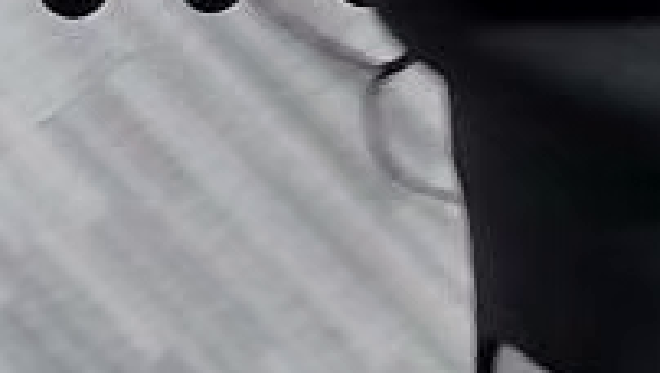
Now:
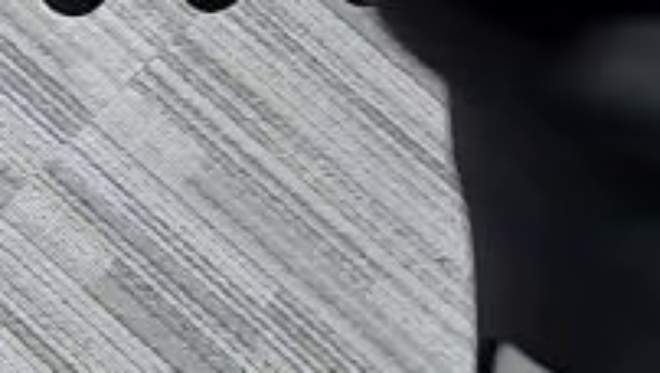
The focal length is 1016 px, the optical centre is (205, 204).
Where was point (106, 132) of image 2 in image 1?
[13, 171]
